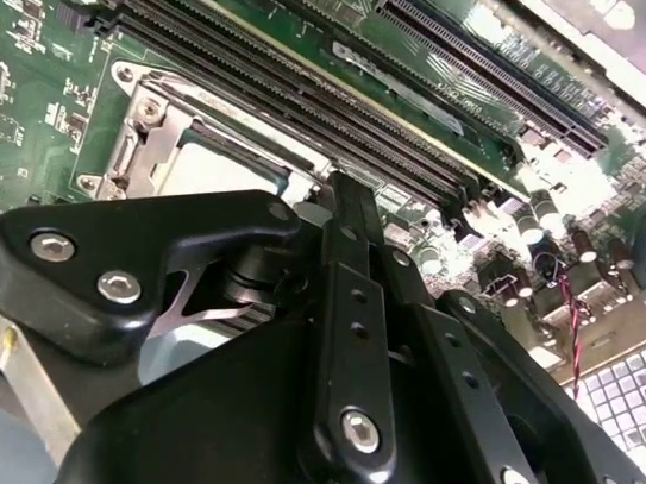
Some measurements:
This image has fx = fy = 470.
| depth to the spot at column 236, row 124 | 16.7 centimetres |
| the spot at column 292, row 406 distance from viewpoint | 7.0 centimetres |
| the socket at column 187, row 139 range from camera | 16.7 centimetres |
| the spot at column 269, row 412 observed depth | 6.8 centimetres |
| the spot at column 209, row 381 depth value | 6.7 centimetres |
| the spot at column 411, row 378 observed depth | 8.8 centimetres |
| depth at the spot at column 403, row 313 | 10.1 centimetres |
